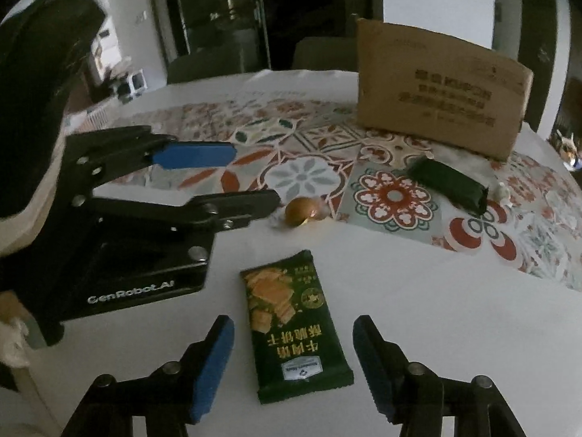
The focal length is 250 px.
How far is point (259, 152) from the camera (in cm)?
27.5
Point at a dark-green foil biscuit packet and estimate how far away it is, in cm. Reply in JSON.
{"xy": [300, 358], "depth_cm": 12.3}
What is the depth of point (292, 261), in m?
0.165
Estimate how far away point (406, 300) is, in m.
0.149
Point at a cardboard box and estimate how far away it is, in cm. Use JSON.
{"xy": [425, 84], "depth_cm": 21.4}
